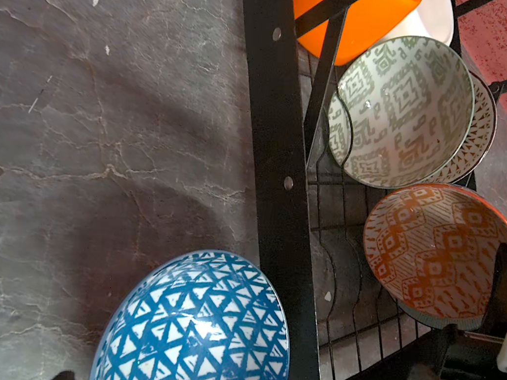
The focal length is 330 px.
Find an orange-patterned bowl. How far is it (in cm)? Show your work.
Location: (434, 231)
Opposite edges: (402, 308), (470, 190)
Apparent span = sqrt((470 - 402)^2 + (308 - 190)^2) = 136 px
True span ≈ 11.6 cm
Distance = focal length * true span / apparent span = 330 * 11.6 / 136 = 28.1 cm
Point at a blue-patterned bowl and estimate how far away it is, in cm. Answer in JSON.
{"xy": [188, 376], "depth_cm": 21.3}
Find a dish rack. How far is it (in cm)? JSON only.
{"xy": [359, 343], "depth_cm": 31.9}
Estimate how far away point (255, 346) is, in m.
0.215
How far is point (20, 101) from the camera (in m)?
0.184
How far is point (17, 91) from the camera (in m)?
0.183
